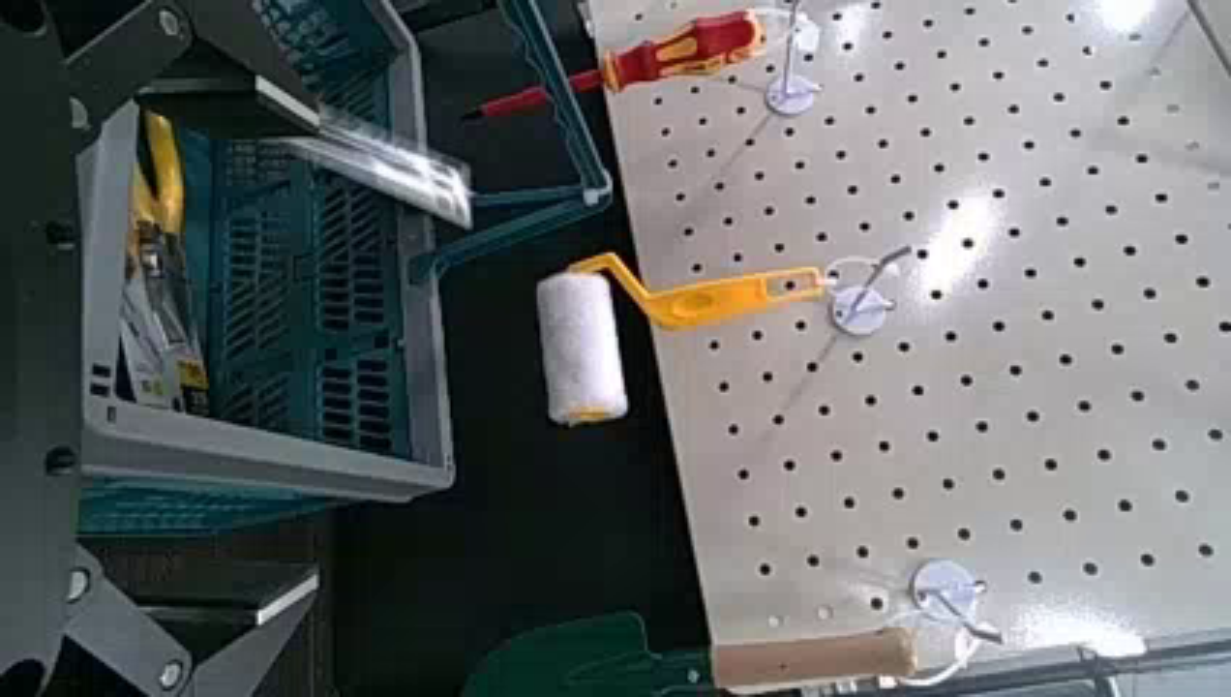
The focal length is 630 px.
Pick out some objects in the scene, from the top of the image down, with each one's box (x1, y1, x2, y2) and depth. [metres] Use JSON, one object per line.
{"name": "white pegboard", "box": [610, 0, 1231, 653], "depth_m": 0.370}
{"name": "teal plastic crate", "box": [78, 0, 412, 534], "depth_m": 0.383}
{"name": "metal pegboard hook", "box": [766, 0, 822, 116], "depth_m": 0.460}
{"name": "red screwdriver", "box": [462, 9, 764, 119], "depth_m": 0.389}
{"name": "yellow pliers", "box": [128, 110, 209, 389], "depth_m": 0.339}
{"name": "metal pegboard hook", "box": [830, 247, 912, 337], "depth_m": 0.406}
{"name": "paint roller", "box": [537, 253, 825, 427], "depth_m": 0.340}
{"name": "green garden trowel", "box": [465, 613, 917, 697], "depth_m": 0.299}

